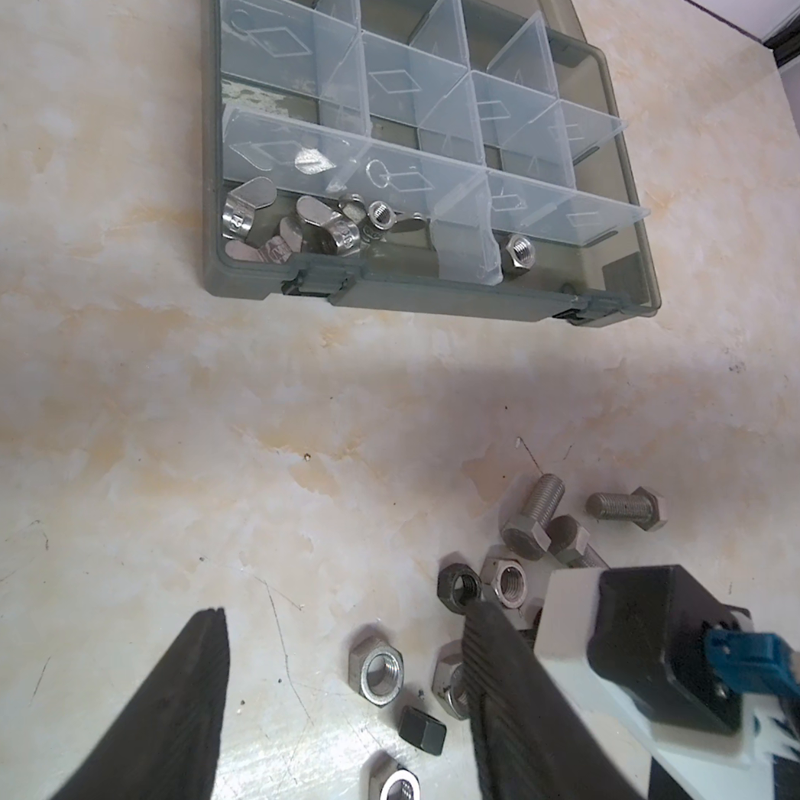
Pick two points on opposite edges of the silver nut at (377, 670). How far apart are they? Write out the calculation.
Physical size ≈ 2.9 cm
Endpoints: (351, 650), (400, 689)
Apparent size = √((400 - 351)² + (689 - 650)²) = 63 px
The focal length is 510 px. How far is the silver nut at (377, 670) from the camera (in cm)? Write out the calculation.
Depth = focal length · physical size / apparent size = 510 · 2.9 / 63 = 23.5 cm
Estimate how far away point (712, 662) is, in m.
0.138
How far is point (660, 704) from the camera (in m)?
0.141
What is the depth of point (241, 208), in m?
0.259
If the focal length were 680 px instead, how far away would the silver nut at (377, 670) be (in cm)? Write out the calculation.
Depth = focal length · physical size / apparent size = 680 · 2.9 / 63 = 31.3 cm
